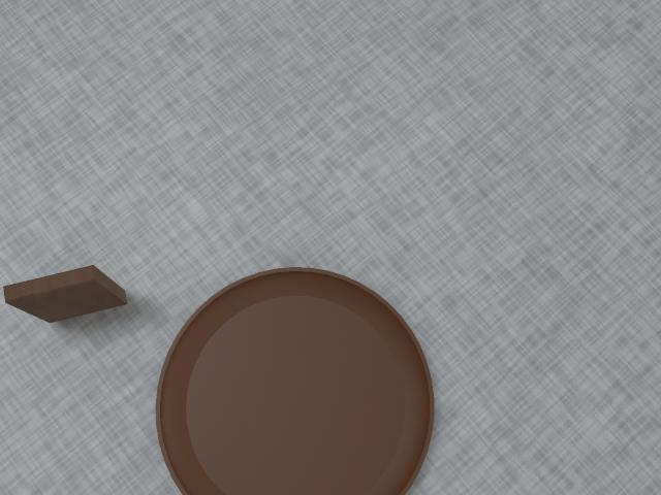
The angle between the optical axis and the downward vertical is 15 deg.
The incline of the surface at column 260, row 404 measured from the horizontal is 0 deg.
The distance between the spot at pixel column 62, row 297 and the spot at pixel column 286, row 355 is 112 mm.
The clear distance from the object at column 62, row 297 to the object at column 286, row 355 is 33 mm.
